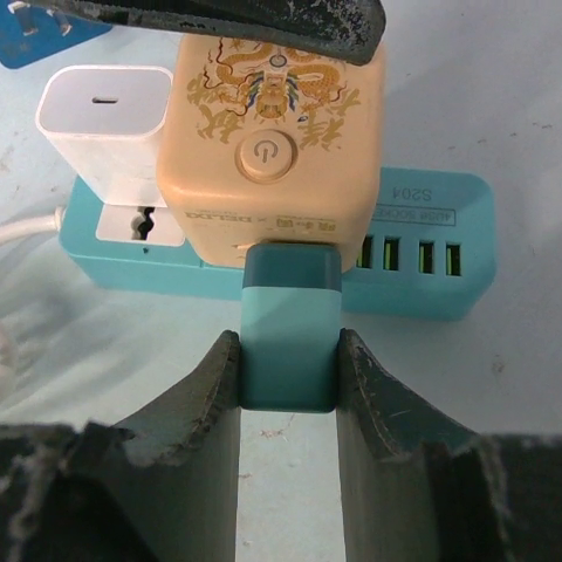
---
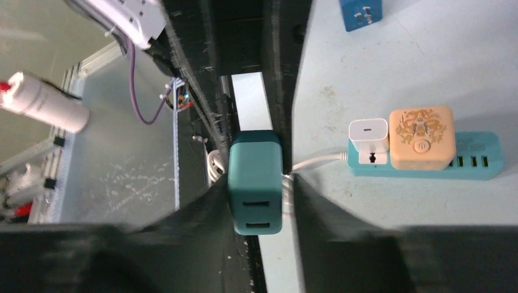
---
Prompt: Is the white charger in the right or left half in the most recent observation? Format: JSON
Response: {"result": "right"}

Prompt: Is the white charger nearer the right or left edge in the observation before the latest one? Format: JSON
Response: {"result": "left"}

